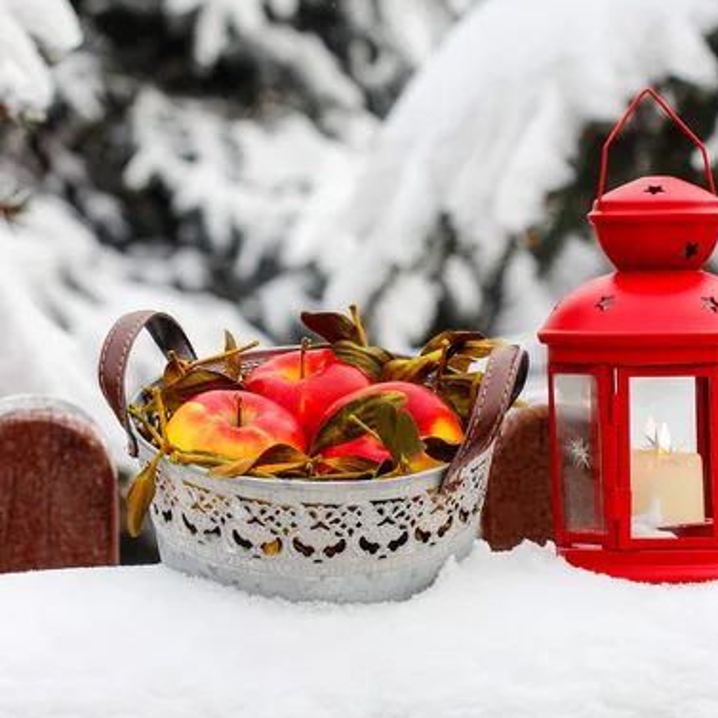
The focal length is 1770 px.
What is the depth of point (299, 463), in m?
0.86
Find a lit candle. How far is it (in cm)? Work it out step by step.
Position in the image: (667, 480)
Endpoints: (648, 421), (680, 522)
Span in pixels = √((680 − 648)² + (522 − 421)²) = 106 px
Real span ≈ 5.7 cm
Depth = focal length × real span ÷ span in pixels = 1770 × 5.7 ÷ 106 = 95.2 cm
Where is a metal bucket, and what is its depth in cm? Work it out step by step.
Position in the image: (315, 511)
Endpoints: (159, 488), (478, 518)
Span in pixels = √((478 − 159)² + (518 − 488)²) = 320 px
Real span ≈ 15.8 cm
Depth = focal length × real span ÷ span in pixels = 1770 × 15.8 ÷ 320 = 87.4 cm
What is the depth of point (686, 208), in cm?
93.6
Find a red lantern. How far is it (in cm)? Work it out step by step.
Position in the image: (661, 395)
Endpoints: (650, 90), (673, 581)
Span in pixels = √((673 − 650)² + (581 − 90)²) = 492 px
Real span ≈ 26.1 cm
Depth = focal length × real span ÷ span in pixels = 1770 × 26.1 ÷ 492 = 93.9 cm
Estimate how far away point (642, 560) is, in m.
0.93
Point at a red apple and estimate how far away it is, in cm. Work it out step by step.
Position in the image: (418, 410)
Endpoints: (319, 425), (456, 416)
Span in pixels = √((456 − 319)² + (425 − 416)²) = 137 px
Real span ≈ 6.9 cm
Depth = focal length × real span ÷ span in pixels = 1770 × 6.9 ÷ 137 = 89.1 cm
